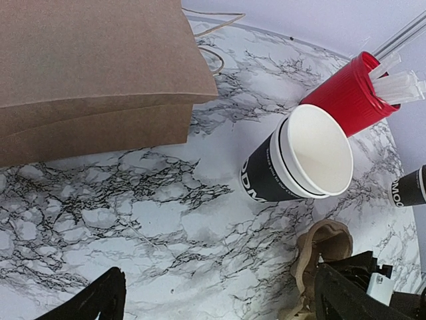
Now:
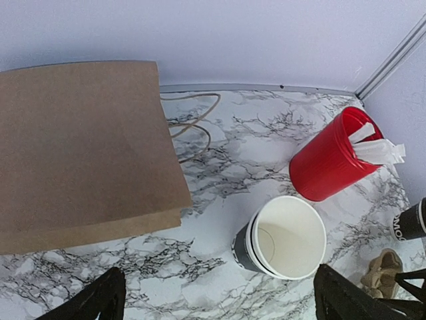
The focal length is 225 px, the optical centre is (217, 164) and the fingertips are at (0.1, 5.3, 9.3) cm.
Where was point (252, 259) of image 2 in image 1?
[279, 173]
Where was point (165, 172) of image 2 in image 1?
[189, 58]
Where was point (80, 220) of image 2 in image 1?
[79, 92]
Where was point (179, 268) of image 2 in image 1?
[180, 191]
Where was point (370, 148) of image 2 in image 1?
[392, 82]
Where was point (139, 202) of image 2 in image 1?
[157, 79]
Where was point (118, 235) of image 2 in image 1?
[113, 144]
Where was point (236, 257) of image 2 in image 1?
[248, 182]
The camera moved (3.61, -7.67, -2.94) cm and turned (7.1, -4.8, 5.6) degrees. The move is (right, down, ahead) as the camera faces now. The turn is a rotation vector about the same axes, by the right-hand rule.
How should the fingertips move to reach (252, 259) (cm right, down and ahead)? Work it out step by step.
In image 1: (279, 173)
Lens distortion: too large to triangulate
Depth ~ 22.4 cm
Right of the camera ~ 3.8 cm
Down from the camera ~ 10.1 cm
Offset = (right, down, depth) - fingertips = (3.8, 10.1, 22.4) - (0.1, 5.3, 9.3) = (3.7, 4.8, 13.1) cm
Would closing now pinch that exact spot? no
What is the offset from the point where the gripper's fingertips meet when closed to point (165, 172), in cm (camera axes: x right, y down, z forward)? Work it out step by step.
In image 1: (189, 58)
Lens distortion: too large to triangulate
Depth ~ 22.7 cm
Right of the camera = (x - centre x) * depth / focal length = (165 - 217) * 22.7 / 225 = -5.2 cm
Down from the camera = (y - centre y) * depth / focal length = (172 - 164) * 22.7 / 225 = 0.8 cm
Offset = (right, down, depth) - fingertips = (-5.2, 0.8, 22.7) - (0.1, 5.3, 9.3) = (-5.3, -4.5, 13.4) cm
Would closing now pinch that exact spot? no
